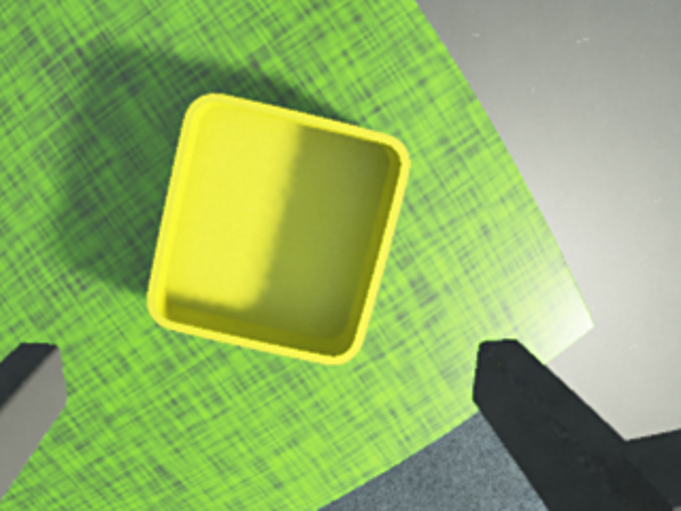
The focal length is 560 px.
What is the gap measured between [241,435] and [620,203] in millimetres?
1009

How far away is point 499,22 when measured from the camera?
100.9cm

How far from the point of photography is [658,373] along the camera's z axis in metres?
1.23

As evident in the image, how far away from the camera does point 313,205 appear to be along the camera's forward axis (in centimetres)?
38.9

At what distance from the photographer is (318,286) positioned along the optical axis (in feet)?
1.31

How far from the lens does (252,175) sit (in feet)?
1.24

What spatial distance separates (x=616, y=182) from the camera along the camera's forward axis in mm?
1108

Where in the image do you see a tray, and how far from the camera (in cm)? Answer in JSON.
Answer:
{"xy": [275, 228], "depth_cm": 38.9}

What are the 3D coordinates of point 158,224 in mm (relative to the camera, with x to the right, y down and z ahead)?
(-127, -21, 380)

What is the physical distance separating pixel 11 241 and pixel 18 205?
0.093 feet

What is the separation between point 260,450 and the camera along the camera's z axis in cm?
42.5

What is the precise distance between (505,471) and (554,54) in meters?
0.79

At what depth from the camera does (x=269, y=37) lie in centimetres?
36.5

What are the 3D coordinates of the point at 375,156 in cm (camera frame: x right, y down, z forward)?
(2.5, -6.9, 38.8)
